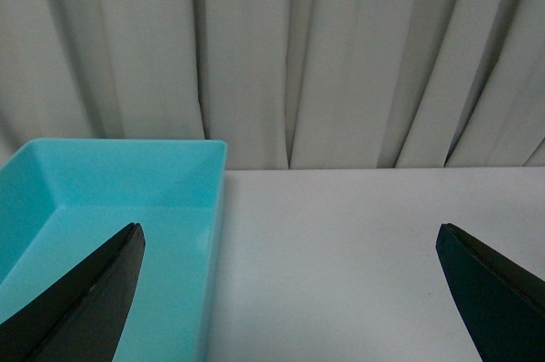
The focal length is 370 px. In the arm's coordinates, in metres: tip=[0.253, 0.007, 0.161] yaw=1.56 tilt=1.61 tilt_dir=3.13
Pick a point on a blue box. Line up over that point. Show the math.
Blue box: at (78, 187)
Where the gripper would land: below the image
Error right in the image: about -0.228 m
Error up in the image: about 0.312 m
Image right, in the arm's axes = (cos(yaw), sin(yaw)) = (cos(1.56), sin(1.56)) = (0.011, 1.000)
Image up, in the arm's axes = (-sin(yaw), cos(yaw)) = (-1.000, 0.011)
Move = error right * image right + error up * image up = -0.228 * (0.011, 1.000) + 0.312 * (-1.000, 0.011) = (-0.315, -0.225) m
Target = tip + move = (0.253, 0.007) + (-0.315, -0.225) = (-0.062, -0.218) m
Length of the move = sqrt((-0.315)^2 + (-0.225)^2) = 0.387 m
Lined up to begin with (within 0.02 m)? 0.387 >= 0.02, so no
